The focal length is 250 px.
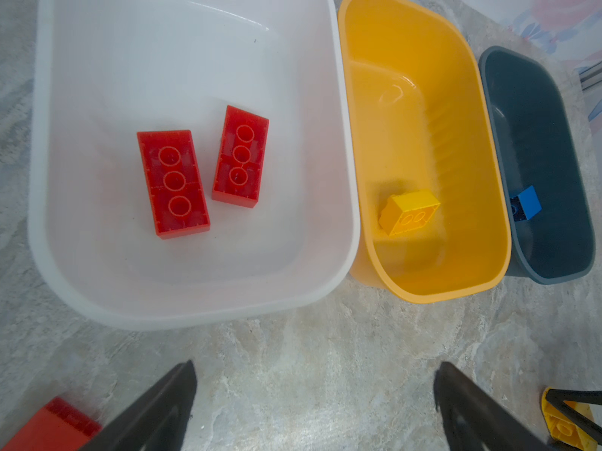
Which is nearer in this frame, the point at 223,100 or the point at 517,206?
the point at 223,100

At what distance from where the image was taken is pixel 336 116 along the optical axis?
18.3 cm

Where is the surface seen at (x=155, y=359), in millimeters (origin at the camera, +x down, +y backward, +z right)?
(83, -172, -96)

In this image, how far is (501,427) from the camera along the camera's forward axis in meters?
0.059

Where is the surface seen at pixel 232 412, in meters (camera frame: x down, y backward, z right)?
(0.125, -0.181, -0.048)

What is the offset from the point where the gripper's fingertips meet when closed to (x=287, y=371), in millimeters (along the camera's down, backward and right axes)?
(55, -106, -15)

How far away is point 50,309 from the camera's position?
0.159 meters

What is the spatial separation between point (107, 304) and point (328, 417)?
0.180m

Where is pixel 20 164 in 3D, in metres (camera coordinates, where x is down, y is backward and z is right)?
(-0.035, -0.167, -0.173)

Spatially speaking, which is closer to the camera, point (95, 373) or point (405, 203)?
point (95, 373)

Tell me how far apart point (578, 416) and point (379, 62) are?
0.425 metres

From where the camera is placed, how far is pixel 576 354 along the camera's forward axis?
34.1 cm

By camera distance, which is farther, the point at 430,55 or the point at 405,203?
the point at 430,55

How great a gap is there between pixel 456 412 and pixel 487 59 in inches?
12.74

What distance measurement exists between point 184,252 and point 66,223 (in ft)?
0.224

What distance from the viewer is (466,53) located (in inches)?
9.85

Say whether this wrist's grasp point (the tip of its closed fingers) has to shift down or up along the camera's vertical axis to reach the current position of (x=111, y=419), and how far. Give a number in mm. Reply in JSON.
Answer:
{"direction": "down", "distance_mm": 59}

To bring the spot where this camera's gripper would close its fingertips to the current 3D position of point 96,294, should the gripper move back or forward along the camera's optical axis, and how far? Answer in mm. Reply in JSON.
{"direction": "forward", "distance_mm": 28}

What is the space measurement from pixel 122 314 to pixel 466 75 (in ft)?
1.113

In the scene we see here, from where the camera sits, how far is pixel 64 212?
0.127 meters

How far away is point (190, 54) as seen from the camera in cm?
21.2

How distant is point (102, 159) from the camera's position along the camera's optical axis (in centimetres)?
17.4

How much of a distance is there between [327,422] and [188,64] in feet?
0.962

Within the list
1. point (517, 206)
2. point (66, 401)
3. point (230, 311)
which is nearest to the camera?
point (230, 311)

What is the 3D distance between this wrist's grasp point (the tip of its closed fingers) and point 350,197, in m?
0.107

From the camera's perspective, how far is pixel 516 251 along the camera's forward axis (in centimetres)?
22.5

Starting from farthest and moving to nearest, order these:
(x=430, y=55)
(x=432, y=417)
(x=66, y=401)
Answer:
(x=430, y=55)
(x=432, y=417)
(x=66, y=401)
